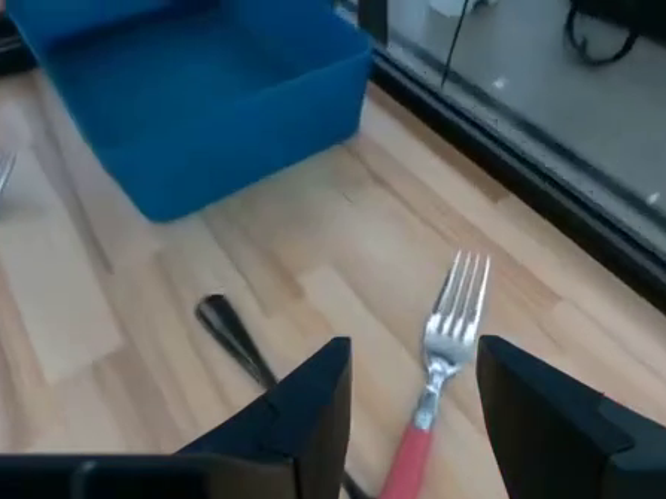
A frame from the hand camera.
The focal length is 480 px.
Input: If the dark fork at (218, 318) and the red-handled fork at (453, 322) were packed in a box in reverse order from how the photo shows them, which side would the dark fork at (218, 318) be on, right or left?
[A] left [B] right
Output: [B]
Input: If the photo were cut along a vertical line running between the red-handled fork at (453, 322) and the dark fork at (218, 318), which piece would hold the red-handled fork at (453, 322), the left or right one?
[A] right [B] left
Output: [A]
